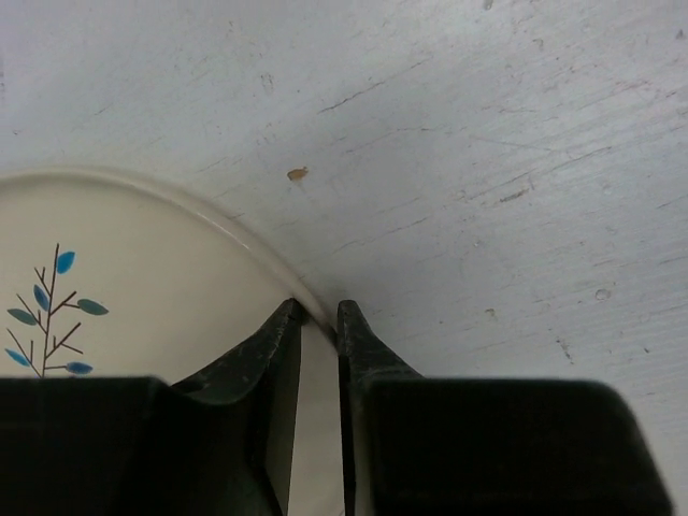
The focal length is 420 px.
Input: Depth reading at the round cream plate seen at (139, 268)? (in mm) Return JSON.
Output: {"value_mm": 160}
Input: please estimate depth for the spot at (522, 182)
(in mm) Return JSON.
Output: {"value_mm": 125}
Input: Quick check: how far is the spot at (46, 170) from the spot at (269, 221)? (in mm) Return JSON.
Output: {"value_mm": 83}
Input: How far into the scene is the spot at (183, 248), counting from the camera? (in mm) Return JSON.
Output: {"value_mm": 153}
Input: What distance separates the spot at (145, 241) from the round cream plate seen at (139, 268)? (in mm) Return JSON.
Output: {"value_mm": 12}
Input: Compute the norm of the vector from the spot at (522, 182) to the spot at (579, 27). (in mm) Return JSON.
Output: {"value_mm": 41}
Input: As seen in the photo, which lies farther from the camera: the spot at (579, 27) or the spot at (145, 241)? Return JSON.
Output: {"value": "spot at (145, 241)"}
